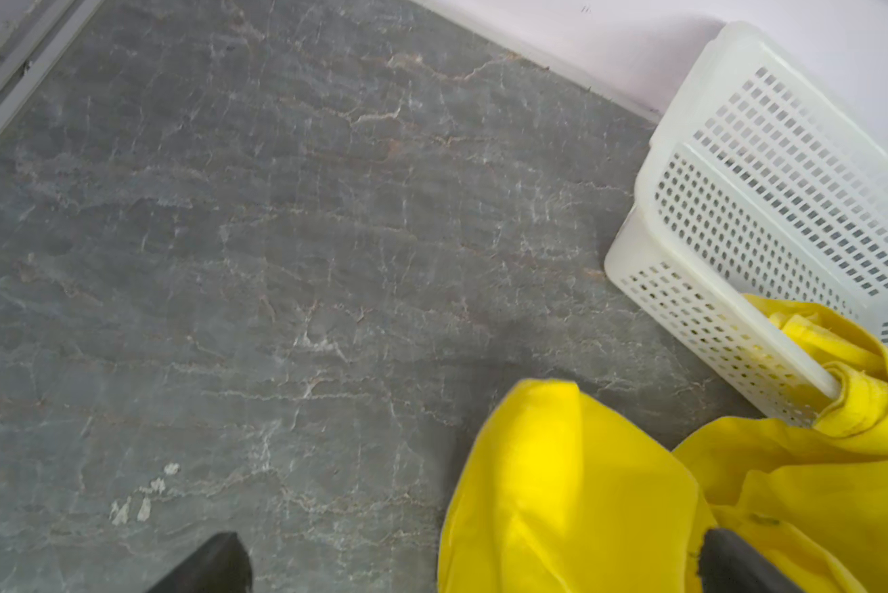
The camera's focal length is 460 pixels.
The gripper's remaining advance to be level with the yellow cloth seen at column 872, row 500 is thirteen centimetres.
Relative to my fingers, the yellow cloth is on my right.
